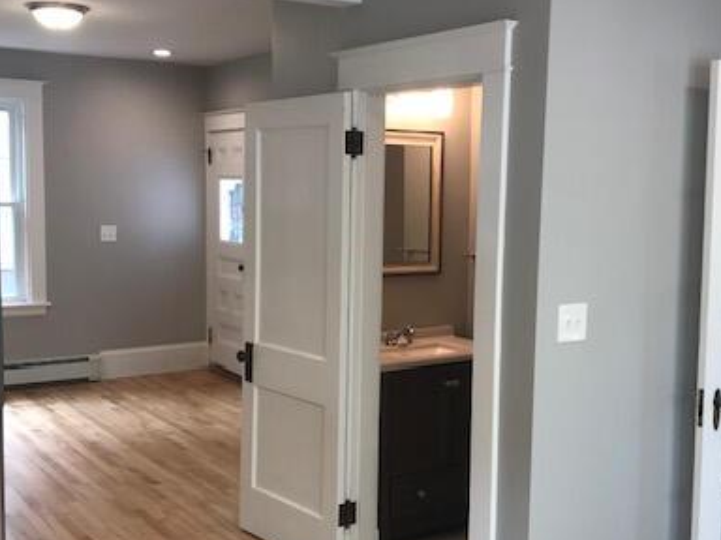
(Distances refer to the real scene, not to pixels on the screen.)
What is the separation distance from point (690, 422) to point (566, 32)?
57.2 inches

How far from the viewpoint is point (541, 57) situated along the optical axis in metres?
2.99

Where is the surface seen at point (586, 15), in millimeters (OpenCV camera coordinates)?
(689, -774, 3040)

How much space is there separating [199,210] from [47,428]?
2534 millimetres

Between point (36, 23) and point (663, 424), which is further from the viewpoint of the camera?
point (36, 23)

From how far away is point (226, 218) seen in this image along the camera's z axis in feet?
26.3

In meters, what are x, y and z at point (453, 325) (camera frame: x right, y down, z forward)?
(0.47, 0.28, 5.03)

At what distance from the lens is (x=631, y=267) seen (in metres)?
3.26

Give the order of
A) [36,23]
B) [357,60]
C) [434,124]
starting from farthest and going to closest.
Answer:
[36,23] > [434,124] > [357,60]

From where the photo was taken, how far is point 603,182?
10.3 ft

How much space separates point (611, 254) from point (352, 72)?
1.26m

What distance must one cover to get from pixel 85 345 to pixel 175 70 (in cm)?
229

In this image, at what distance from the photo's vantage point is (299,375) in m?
4.07

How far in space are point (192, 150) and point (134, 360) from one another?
1763mm

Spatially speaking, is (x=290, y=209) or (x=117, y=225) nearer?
(x=290, y=209)

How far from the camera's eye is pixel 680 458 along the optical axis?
3475 millimetres

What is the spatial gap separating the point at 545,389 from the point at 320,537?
1.38m

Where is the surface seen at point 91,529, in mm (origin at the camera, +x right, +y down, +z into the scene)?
(-1217, 1175, 4481)

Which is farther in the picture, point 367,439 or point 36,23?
point 36,23

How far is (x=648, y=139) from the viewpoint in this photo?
10.7 feet

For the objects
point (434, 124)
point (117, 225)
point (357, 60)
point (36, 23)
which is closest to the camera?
point (357, 60)

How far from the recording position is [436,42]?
3.34m

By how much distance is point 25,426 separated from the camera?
632cm
